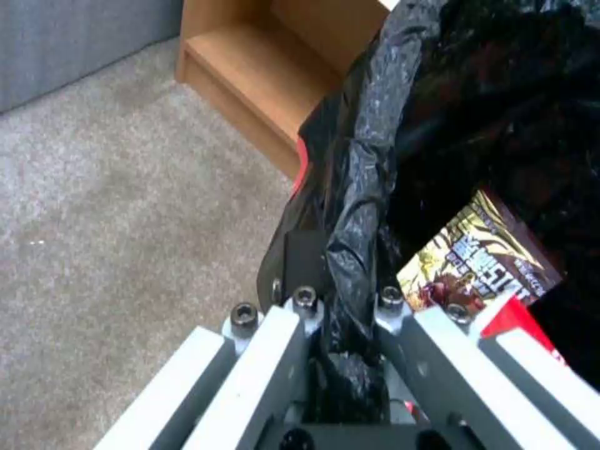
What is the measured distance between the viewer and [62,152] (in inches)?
16.26

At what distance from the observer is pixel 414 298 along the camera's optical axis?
23.9 centimetres

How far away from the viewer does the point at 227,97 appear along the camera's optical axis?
56.3 cm

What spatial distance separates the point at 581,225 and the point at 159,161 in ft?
1.632

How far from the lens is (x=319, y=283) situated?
0.361ft

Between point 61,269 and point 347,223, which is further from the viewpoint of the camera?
point 61,269

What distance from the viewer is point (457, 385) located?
72 millimetres

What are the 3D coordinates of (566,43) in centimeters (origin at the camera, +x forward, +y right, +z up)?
(17.3, 15.3, 7.7)

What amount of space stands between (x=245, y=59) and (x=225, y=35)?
5.8 cm

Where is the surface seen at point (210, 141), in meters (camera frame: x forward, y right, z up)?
(0.543, -0.158, 0.110)

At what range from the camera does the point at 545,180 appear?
22.0 centimetres

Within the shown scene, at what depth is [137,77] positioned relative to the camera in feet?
1.772

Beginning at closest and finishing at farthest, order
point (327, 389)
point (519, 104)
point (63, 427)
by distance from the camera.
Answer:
point (327, 389), point (519, 104), point (63, 427)

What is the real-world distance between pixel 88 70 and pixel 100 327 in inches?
13.01

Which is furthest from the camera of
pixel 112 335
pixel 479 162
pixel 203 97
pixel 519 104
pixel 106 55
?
pixel 203 97

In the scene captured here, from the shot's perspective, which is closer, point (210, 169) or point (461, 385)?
point (461, 385)

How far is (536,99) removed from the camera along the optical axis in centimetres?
20.0

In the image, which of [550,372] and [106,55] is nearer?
[550,372]

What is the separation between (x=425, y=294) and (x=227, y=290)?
26.9 centimetres

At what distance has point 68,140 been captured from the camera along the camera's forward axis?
16.78 inches

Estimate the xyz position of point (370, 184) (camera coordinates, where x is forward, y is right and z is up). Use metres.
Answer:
(0.110, 0.026, 0.011)

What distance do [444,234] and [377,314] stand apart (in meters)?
0.168

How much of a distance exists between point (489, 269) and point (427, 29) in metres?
0.154
